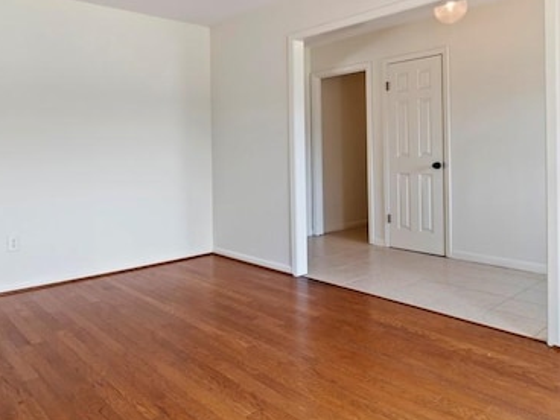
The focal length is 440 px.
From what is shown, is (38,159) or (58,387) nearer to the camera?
(58,387)

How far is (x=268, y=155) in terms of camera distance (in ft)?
13.5

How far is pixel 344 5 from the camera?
10.8 ft

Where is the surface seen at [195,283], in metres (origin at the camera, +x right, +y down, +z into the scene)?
(-0.72, 0.60, 3.74)

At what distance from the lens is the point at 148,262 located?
4298 millimetres

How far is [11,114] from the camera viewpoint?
3263 mm

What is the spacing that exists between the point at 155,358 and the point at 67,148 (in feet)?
7.09

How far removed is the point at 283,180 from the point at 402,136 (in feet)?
5.45

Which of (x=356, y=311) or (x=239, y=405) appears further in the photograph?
(x=356, y=311)

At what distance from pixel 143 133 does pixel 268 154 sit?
4.05 feet

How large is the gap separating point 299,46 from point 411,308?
2.27 metres

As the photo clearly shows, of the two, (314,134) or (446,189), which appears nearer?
(446,189)

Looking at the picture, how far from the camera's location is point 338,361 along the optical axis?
2.41 meters

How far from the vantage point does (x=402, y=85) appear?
15.8 ft

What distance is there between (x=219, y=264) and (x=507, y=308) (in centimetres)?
243

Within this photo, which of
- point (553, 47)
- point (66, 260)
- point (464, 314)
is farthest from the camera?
point (66, 260)

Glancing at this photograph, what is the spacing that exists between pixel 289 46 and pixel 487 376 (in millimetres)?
2786

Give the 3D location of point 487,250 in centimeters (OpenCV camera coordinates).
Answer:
(192, 35, 444)

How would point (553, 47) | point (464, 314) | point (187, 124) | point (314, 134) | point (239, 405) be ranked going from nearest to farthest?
point (239, 405) → point (553, 47) → point (464, 314) → point (187, 124) → point (314, 134)

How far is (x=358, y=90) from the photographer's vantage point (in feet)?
21.0

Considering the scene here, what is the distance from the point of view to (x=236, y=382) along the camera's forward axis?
2.16 m

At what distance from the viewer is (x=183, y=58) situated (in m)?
4.38

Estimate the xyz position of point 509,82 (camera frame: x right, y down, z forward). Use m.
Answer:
(2.05, -1.17, 4.14)
